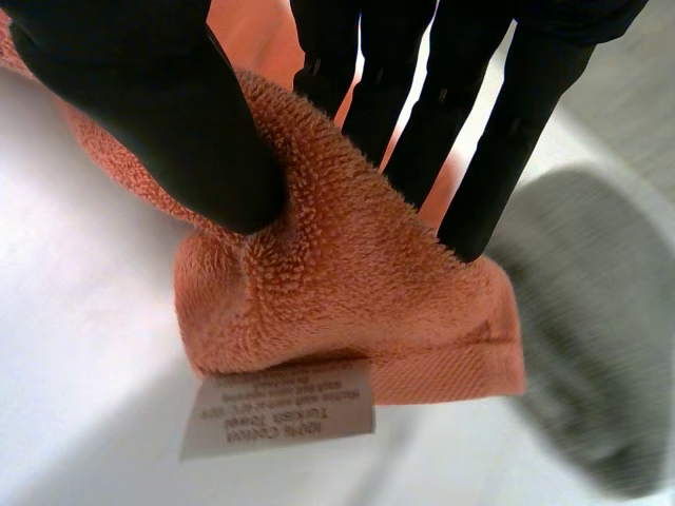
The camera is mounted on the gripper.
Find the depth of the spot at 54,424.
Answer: Around 0.168 m
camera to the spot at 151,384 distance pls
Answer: Around 0.188 m
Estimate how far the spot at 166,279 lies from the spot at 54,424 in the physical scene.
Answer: Around 0.078 m
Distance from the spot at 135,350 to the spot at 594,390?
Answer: Around 0.242 m
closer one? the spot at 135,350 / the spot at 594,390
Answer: The spot at 135,350
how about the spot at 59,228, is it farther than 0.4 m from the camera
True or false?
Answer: False
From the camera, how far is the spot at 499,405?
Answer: Around 0.259 m
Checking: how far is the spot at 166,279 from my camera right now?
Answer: Around 0.215 m
